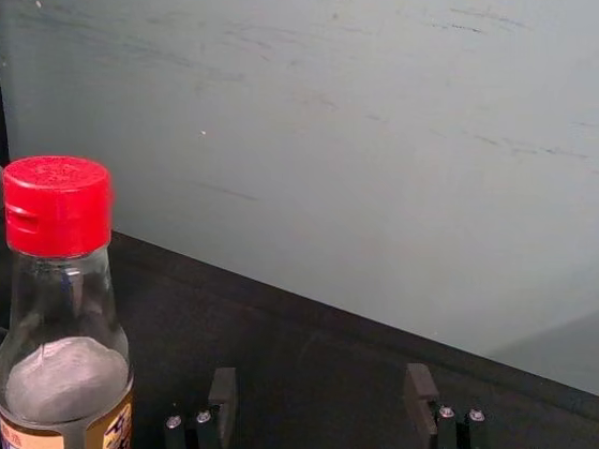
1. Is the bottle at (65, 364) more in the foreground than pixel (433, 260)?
Yes.
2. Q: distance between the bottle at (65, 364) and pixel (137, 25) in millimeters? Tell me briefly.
Roughly 657 mm in a straight line.
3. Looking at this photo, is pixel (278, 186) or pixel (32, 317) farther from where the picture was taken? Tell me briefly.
Pixel (278, 186) is farther.
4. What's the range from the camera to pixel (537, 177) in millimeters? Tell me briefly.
It's roughly 580 mm from the lens.
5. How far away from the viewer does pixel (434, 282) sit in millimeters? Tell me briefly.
About 682 mm.
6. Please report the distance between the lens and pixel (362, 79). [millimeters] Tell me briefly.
Around 597 mm.
